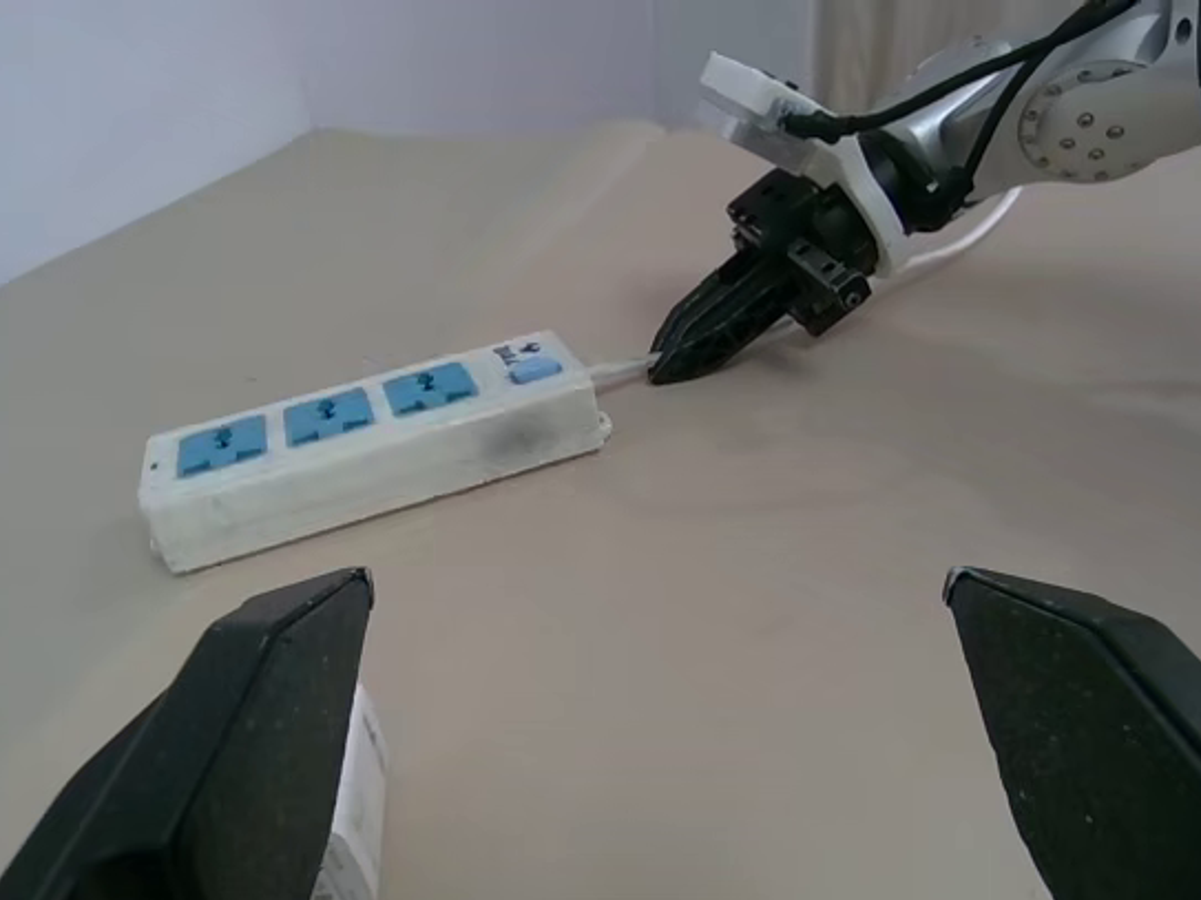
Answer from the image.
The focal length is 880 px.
object length the strip: 170 millimetres
distance camera to the strip: 322 millimetres
the charger range from camera: 203 millimetres
